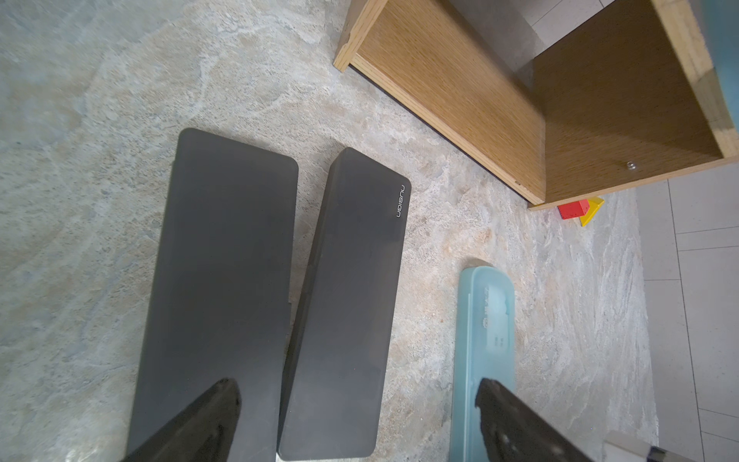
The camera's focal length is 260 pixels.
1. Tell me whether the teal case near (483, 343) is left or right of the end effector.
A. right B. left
A. right
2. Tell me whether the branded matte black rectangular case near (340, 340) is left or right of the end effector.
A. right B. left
B. left
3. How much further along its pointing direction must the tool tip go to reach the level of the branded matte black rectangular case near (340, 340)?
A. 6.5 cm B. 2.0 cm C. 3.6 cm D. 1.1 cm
A. 6.5 cm
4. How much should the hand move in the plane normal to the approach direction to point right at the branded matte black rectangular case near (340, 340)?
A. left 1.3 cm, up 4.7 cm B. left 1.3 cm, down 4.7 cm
B. left 1.3 cm, down 4.7 cm
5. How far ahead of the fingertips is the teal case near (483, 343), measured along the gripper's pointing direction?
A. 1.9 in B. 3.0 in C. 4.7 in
C. 4.7 in
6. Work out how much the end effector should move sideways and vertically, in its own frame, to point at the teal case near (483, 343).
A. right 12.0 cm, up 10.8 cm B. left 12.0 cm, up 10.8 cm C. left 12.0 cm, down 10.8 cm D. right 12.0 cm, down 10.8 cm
D. right 12.0 cm, down 10.8 cm
